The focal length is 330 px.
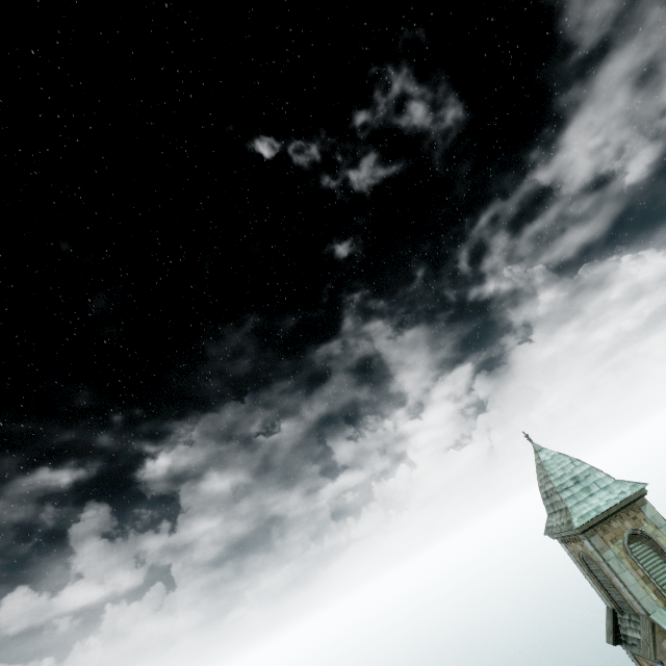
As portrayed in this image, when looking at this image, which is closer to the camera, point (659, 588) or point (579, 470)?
point (659, 588)

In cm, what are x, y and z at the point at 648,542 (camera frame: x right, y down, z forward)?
(1953, 1297, 2059)

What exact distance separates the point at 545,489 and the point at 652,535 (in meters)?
5.95

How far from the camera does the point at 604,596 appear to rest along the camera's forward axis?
22.6 meters

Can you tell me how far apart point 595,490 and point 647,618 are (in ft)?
21.9

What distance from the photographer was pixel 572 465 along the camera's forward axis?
80.1 ft

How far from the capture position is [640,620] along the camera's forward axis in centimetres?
1928

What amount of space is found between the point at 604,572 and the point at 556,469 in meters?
6.23

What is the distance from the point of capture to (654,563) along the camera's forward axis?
2005 centimetres

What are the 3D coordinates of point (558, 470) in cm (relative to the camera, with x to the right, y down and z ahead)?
(1657, 1014, 2448)

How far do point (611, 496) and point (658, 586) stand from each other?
15.6ft

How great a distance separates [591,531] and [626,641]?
6824 millimetres

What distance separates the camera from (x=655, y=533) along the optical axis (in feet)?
68.1

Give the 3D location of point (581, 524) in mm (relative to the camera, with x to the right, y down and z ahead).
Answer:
(15815, 12234, 21219)

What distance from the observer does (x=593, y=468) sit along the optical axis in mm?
23875

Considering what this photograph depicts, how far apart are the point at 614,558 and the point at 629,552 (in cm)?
96

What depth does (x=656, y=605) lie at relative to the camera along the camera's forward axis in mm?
19000

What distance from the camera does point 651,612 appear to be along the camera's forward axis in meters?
18.9

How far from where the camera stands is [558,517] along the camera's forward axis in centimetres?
2395
